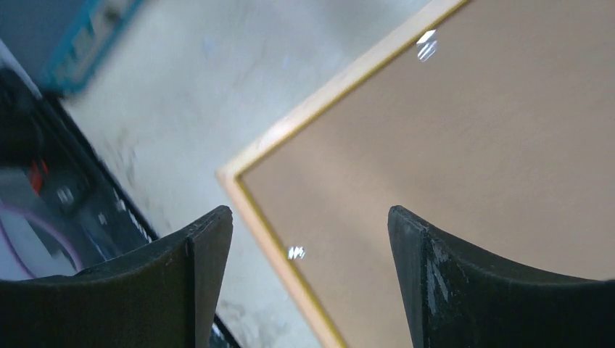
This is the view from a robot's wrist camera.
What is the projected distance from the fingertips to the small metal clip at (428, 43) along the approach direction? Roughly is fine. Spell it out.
six inches
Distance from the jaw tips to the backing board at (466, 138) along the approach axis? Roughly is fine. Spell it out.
four inches
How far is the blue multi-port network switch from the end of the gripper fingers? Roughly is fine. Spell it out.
thirteen inches
